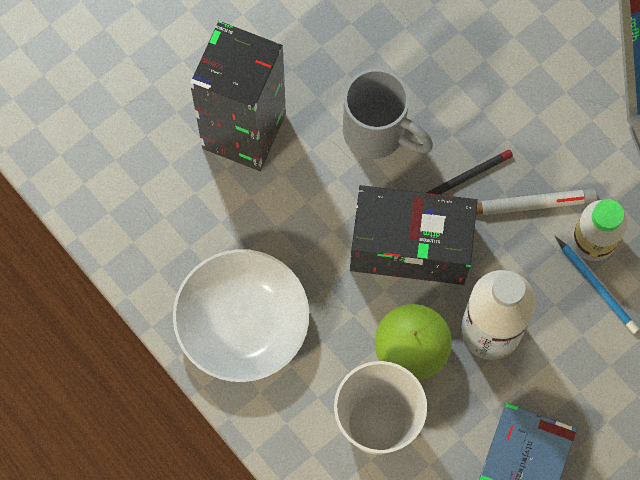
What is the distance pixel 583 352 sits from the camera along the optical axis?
70.02 inches

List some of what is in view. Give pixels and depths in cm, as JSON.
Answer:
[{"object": "cup", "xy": [380, 407], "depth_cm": 175.8}, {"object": "bottle", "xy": [497, 314], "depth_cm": 164.3}]

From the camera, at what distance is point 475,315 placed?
1664 millimetres

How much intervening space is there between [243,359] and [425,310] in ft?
0.637

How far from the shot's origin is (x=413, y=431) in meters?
1.685

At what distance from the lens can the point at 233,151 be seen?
1.802 metres

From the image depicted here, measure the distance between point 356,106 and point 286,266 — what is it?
0.654ft

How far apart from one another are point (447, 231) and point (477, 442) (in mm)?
216

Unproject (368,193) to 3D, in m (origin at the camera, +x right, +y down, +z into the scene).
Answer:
(0.049, -0.047, 1.741)

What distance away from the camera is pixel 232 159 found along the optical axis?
182.9 centimetres

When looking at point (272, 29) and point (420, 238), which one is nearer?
point (420, 238)

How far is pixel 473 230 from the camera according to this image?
1731mm

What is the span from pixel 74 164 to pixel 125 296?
15.5cm

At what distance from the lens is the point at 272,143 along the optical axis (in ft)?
6.021

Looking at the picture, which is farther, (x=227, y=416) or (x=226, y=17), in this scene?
(x=226, y=17)

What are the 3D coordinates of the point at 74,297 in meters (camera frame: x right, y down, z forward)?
(-0.354, 0.083, 2.504)

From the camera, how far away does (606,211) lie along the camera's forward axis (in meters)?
1.722

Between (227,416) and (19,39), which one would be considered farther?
(19,39)
